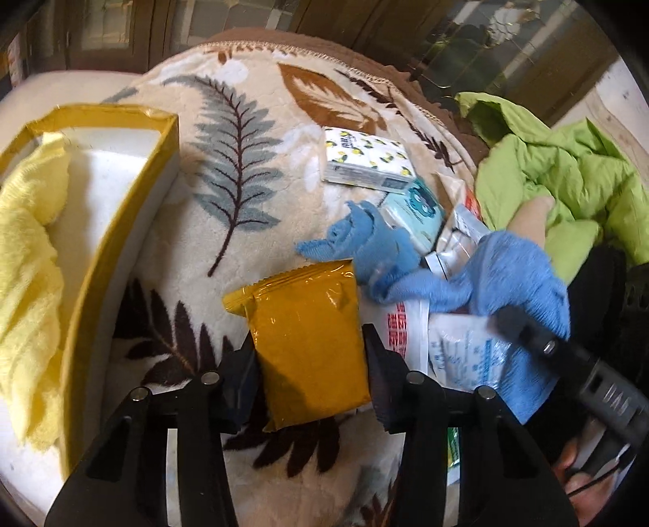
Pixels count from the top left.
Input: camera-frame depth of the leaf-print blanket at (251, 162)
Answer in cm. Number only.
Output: 16.9
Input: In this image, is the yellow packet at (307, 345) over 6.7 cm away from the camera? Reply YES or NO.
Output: YES
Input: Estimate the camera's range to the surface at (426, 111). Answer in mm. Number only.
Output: 322
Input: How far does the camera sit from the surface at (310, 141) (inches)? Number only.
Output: 7.8
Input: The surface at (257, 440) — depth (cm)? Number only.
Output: 10.8
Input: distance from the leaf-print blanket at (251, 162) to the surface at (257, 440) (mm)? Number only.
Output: 181
